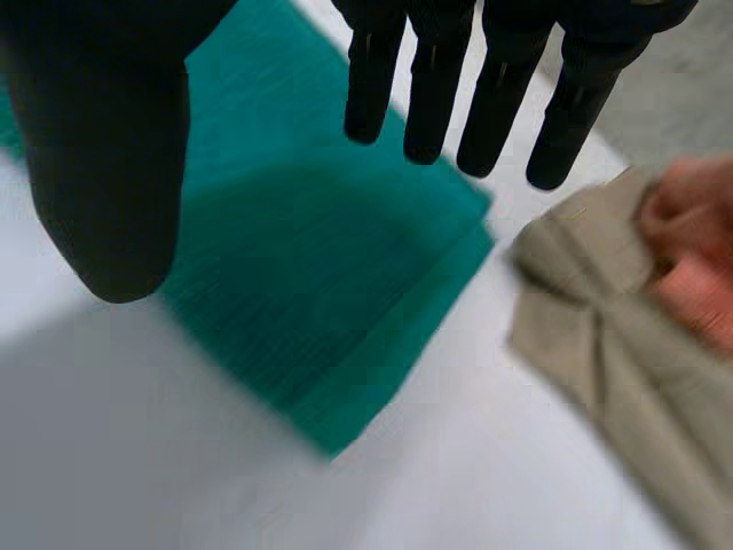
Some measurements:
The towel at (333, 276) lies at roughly 193 mm from the camera.
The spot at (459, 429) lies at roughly 183 mm from the camera.
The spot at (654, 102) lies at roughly 523 mm from the camera.
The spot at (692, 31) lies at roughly 479 mm from the camera.
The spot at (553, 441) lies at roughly 207 mm from the camera.
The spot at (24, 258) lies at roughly 132 mm from the camera.
